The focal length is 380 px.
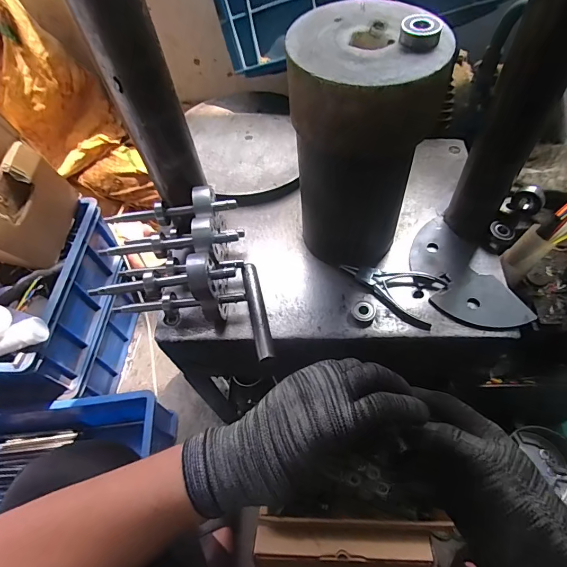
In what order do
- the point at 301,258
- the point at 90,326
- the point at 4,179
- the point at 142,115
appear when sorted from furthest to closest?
the point at 90,326 → the point at 4,179 → the point at 301,258 → the point at 142,115

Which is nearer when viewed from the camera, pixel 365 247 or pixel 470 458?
pixel 470 458

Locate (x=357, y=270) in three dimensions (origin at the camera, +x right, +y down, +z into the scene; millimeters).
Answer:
(99, -16, 497)

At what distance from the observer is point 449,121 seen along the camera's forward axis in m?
0.761

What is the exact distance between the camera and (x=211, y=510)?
264 mm

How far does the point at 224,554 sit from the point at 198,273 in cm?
58.2

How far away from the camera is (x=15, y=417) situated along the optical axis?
32.35 inches

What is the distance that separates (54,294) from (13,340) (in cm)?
11.6

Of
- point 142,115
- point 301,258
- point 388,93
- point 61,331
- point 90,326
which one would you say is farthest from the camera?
point 90,326

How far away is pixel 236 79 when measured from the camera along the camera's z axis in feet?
3.311

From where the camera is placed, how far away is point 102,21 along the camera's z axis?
34.9 centimetres

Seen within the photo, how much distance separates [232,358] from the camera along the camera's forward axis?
1.987 ft

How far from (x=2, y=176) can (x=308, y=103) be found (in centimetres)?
58.6

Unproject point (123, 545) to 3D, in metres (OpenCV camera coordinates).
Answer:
(-0.111, 0.183, 0.259)

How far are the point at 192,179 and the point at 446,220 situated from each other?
0.358 m

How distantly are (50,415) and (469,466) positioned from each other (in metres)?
0.894

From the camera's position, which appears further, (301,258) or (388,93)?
(301,258)

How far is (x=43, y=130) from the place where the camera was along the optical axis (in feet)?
3.093

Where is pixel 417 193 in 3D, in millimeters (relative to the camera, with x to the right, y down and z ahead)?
(211, -139, 588)

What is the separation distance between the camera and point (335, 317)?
481 millimetres

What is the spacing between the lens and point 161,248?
0.463 meters

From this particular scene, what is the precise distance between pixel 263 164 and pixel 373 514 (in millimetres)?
702

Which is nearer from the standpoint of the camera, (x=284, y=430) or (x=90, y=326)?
(x=284, y=430)
